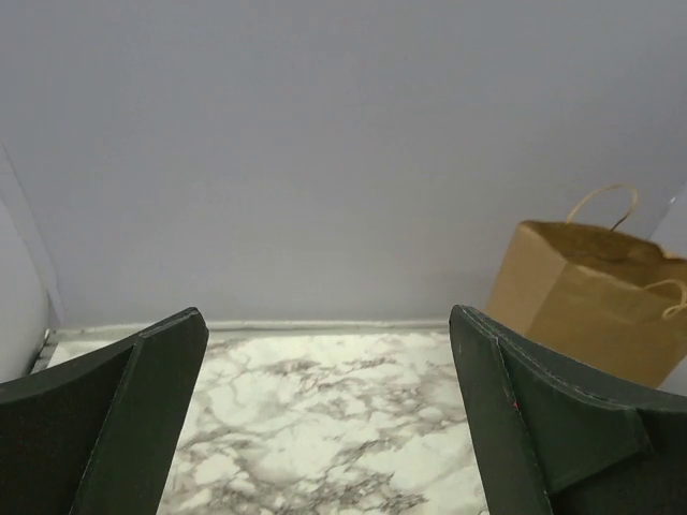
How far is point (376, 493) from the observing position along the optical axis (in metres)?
0.573

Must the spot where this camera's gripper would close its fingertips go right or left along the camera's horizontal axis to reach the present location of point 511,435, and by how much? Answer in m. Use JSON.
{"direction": "right", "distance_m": 0.045}

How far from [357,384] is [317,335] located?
0.133m

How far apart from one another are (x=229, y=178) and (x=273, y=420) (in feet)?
1.230

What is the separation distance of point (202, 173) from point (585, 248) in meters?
0.628

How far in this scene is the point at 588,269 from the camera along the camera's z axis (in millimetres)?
549

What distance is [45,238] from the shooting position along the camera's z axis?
64.1cm

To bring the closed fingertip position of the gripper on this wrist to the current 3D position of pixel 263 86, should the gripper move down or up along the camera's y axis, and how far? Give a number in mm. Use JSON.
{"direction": "up", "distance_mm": 261}

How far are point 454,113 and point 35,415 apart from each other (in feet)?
2.205

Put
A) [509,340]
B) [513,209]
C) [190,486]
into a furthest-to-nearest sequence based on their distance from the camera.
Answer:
[513,209], [190,486], [509,340]

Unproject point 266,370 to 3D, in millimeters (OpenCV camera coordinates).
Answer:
(-138, 183, 718)

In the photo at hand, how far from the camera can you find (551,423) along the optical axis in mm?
79

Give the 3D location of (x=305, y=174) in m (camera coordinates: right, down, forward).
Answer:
(-0.066, -0.140, 0.662)

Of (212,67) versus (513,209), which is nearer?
(212,67)

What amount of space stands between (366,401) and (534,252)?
0.354 m

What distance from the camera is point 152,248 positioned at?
686mm

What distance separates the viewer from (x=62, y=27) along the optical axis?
49.4cm

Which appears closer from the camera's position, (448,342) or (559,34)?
(559,34)

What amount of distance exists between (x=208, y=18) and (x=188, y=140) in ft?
0.527

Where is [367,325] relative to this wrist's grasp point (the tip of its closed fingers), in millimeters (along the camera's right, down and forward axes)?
(48, 108, 708)

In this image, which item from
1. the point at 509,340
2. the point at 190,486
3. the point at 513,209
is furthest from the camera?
the point at 513,209

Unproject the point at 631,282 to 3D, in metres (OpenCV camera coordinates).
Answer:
(0.477, 0.033, 0.699)

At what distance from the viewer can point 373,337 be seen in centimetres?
82.4

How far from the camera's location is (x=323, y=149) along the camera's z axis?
644 millimetres

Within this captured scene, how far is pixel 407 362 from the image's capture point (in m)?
0.785

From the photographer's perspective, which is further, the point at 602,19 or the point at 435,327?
the point at 435,327

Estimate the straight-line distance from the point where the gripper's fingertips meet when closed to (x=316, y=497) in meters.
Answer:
0.501
